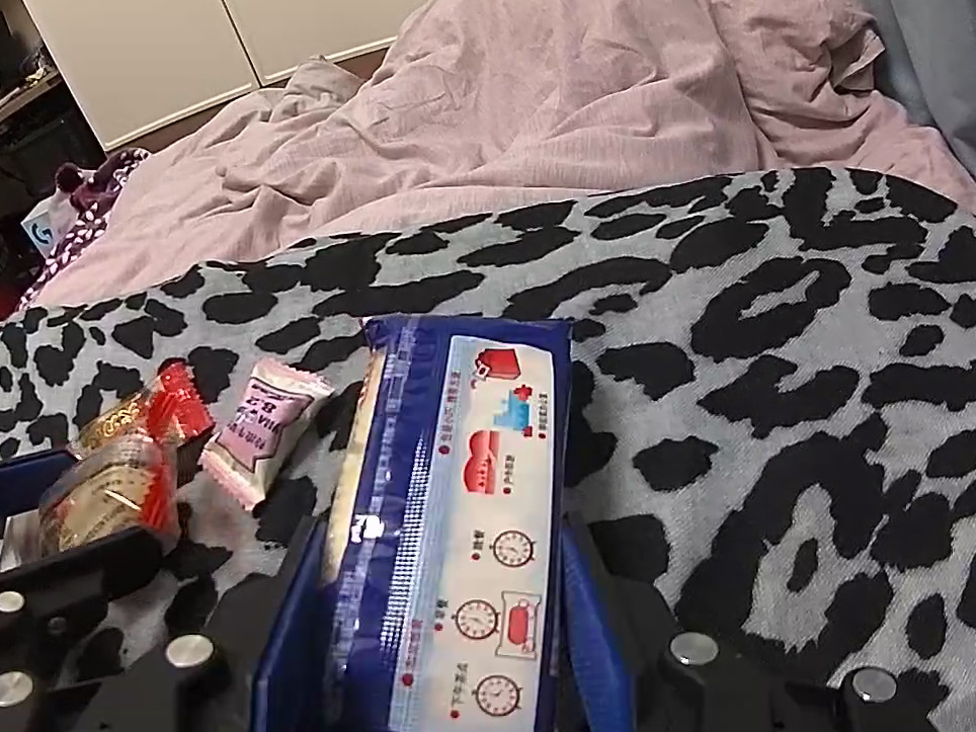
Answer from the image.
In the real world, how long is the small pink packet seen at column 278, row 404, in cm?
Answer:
4 cm
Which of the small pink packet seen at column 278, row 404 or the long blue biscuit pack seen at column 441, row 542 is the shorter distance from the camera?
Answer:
the long blue biscuit pack
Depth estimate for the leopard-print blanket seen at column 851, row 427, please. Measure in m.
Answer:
0.13 m
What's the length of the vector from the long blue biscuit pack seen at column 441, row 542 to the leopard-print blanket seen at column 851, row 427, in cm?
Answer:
11 cm
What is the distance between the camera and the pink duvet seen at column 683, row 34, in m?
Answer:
0.53 m
